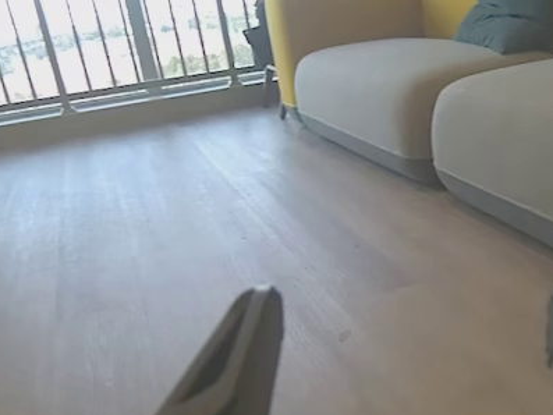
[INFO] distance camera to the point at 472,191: 1.6m
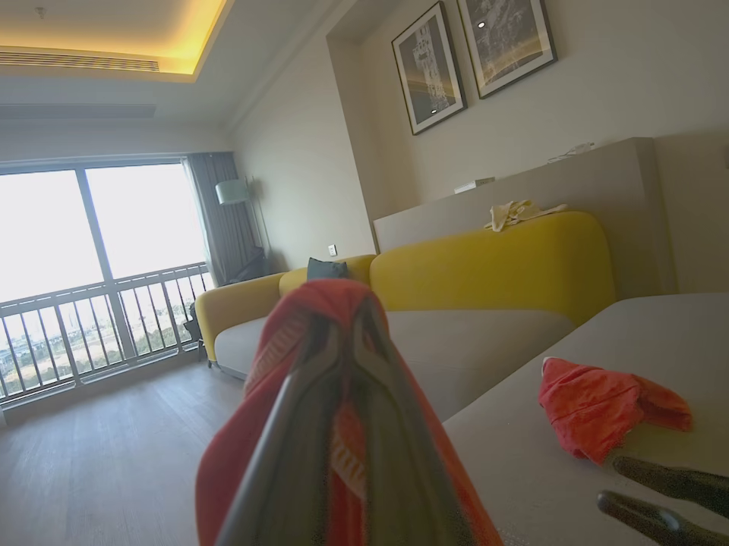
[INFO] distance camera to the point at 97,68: 2.3m
